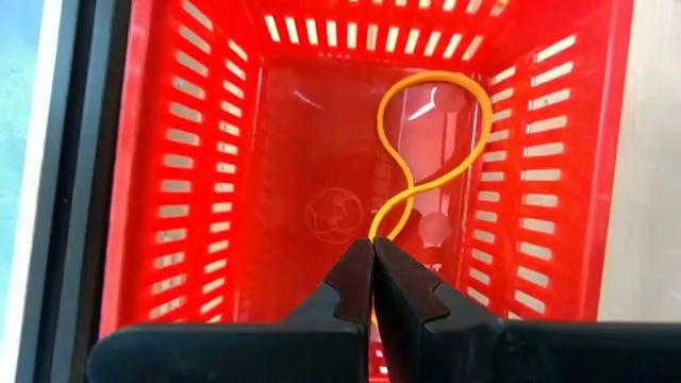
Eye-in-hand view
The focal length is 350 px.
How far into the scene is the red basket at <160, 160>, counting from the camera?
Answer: 9.0 centimetres.
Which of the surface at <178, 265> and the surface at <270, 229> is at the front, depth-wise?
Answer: The surface at <178, 265>.
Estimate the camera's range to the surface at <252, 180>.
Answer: 13.4 centimetres.
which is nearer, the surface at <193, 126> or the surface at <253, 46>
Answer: The surface at <193, 126>.
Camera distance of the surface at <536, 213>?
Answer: 9.7 centimetres.
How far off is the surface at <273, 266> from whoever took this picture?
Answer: 13.6 centimetres.
